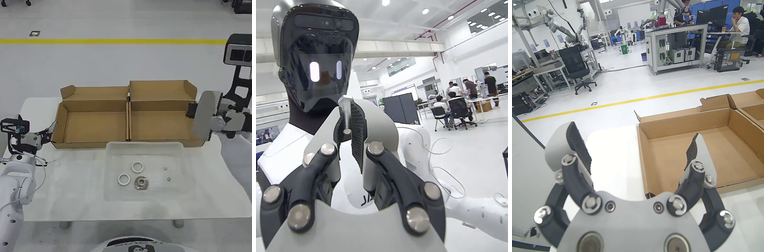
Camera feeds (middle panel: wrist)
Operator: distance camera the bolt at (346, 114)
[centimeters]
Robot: 12.3 centimeters.
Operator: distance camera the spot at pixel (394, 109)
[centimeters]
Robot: 418.1 centimeters.
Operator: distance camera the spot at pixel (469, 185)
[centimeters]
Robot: 232.1 centimeters.
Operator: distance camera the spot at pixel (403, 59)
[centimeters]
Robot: 677.7 centimeters.
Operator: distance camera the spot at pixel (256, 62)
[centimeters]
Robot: 366.2 centimeters.
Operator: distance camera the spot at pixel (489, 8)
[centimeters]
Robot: 552.5 centimeters.
